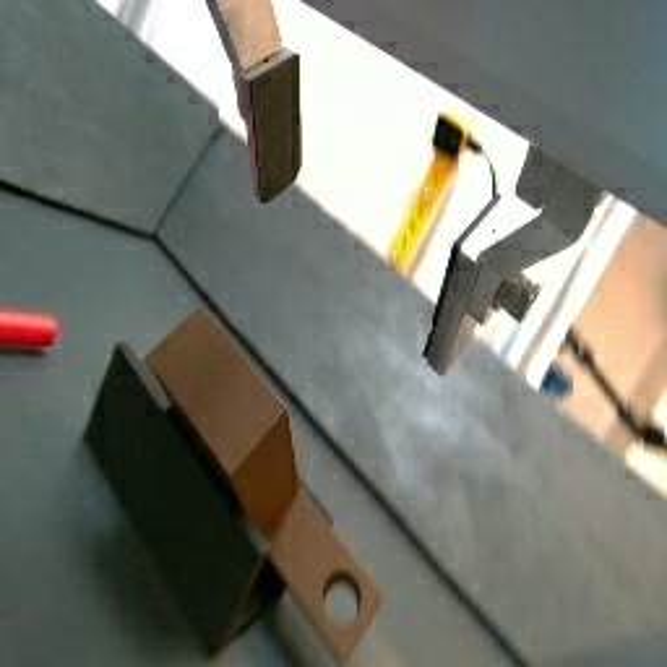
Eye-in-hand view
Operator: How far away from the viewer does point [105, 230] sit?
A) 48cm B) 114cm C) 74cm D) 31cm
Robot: A)
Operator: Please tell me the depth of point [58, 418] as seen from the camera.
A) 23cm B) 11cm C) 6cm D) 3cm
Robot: A)
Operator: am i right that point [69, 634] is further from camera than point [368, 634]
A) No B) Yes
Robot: A)
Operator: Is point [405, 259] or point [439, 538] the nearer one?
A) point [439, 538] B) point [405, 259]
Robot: A)
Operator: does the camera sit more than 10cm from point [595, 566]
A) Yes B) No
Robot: A)
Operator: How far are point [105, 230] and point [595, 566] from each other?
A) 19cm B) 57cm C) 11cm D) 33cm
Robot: B)
